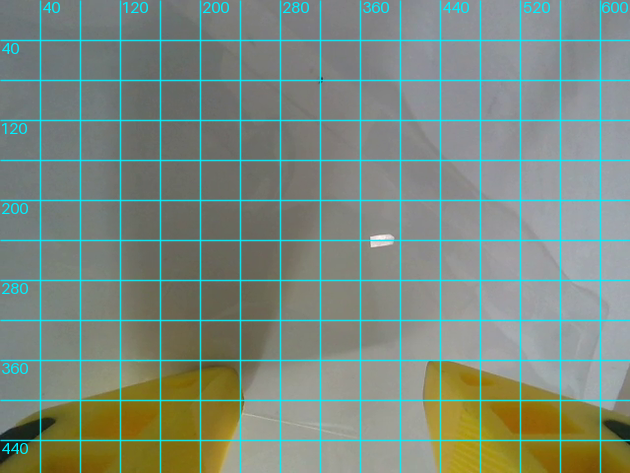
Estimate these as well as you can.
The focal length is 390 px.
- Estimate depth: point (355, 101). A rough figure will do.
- Somewhere near 8 cm.
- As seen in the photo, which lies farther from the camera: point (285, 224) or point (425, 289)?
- Point (425, 289).
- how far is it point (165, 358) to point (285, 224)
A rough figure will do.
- About 4 cm.
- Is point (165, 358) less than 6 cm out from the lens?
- no
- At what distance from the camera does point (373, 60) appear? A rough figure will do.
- About 7 cm from the camera.
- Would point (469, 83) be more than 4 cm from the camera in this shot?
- yes
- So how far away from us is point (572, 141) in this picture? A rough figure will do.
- It's roughly 10 cm from the lens.
